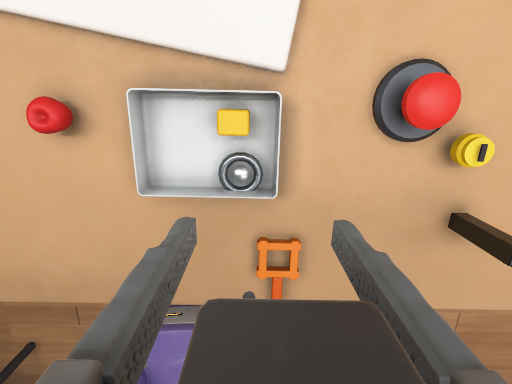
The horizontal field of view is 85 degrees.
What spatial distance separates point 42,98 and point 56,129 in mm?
45

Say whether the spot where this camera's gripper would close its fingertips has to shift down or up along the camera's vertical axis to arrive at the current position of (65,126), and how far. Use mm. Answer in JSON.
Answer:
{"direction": "up", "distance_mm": 122}

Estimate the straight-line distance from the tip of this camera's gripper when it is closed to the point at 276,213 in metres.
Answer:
0.333

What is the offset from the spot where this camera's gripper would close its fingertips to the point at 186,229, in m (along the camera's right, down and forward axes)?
(-0.042, -0.004, -0.019)

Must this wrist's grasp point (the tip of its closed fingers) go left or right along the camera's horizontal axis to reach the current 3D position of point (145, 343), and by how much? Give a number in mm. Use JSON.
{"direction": "left", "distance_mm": 41}

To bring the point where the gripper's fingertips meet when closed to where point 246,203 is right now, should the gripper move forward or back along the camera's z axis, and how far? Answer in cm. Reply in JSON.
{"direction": "forward", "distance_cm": 32.5}

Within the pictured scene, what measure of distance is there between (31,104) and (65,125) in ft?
0.152

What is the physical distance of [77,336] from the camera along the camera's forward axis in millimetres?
1645

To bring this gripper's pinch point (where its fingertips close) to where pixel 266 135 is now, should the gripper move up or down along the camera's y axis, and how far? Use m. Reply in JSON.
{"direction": "up", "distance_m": 0.116}

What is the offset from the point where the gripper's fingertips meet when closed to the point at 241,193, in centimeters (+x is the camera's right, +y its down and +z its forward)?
(-2.9, -2.1, 28.5)

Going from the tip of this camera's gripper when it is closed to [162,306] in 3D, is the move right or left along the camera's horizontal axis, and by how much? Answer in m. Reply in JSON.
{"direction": "left", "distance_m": 0.041}

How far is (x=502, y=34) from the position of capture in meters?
0.413

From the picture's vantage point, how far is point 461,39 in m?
0.415

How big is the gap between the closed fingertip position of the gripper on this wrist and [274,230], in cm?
34.6

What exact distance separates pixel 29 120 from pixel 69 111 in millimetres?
51

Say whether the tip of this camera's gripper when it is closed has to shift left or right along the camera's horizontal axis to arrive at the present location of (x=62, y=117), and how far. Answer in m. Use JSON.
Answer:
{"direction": "left", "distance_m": 0.288}

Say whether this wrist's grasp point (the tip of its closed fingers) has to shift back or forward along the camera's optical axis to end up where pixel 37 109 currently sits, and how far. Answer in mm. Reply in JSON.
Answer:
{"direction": "forward", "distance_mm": 228}

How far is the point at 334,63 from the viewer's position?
16.71 inches

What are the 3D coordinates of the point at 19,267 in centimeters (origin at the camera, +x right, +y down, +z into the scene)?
(-45.2, 14.4, 53.1)

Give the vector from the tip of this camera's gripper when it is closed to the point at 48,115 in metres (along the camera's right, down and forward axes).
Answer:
(-0.302, -0.133, 0.231)
